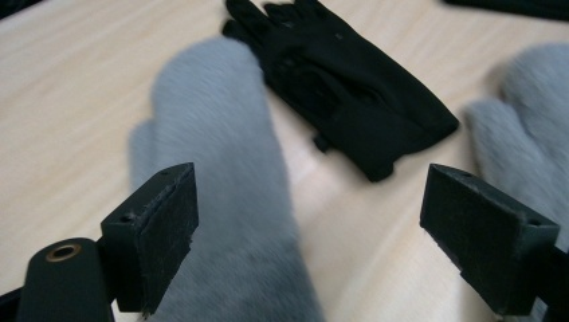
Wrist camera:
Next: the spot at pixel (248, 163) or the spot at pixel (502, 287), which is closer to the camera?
The spot at pixel (502, 287).

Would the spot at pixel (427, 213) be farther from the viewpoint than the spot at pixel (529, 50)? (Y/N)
N.

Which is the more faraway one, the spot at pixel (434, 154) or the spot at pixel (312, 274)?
The spot at pixel (434, 154).

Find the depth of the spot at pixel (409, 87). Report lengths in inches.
8.2 in.

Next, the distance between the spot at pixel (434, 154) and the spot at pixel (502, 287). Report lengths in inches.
5.9 in.

